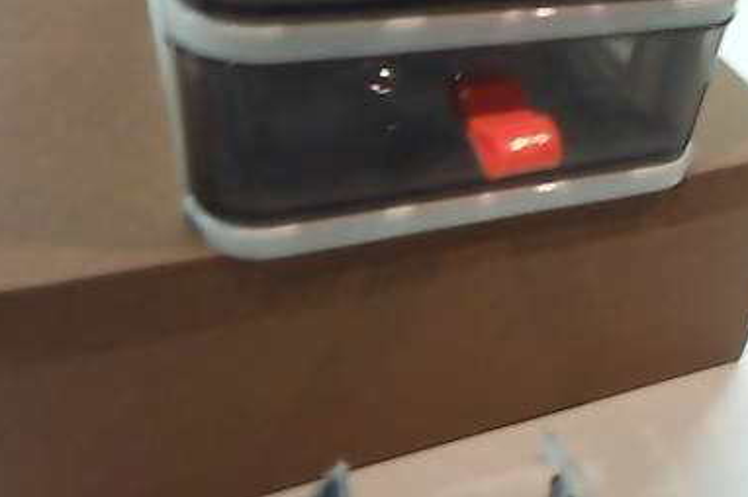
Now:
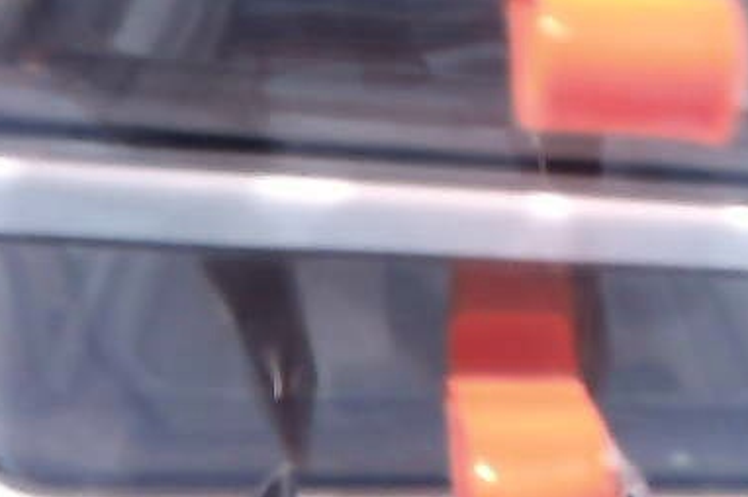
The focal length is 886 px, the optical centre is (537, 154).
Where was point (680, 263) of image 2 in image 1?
[566, 37]
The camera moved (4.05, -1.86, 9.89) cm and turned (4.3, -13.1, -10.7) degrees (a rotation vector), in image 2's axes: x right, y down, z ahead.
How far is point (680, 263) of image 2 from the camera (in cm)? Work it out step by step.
In image 1: (566, 37)
Lens distortion: small
Without the rotation = (566, 37) rotated by (-4.3, 13.1, 10.7) degrees = (788, 128)
Disparity in y = 128 - 263 = -135 px
Pixels from centre = 128 - 154 = -26 px
Depth = (focal length * move down - pixels from centre * move ahead) / disparity = (886 * (-1.86) - (-26) * 9.89) / (-135) = (-1647.96 - (-257.14)) / (-135) = -1390.82 / (-135) = 10.3 cm
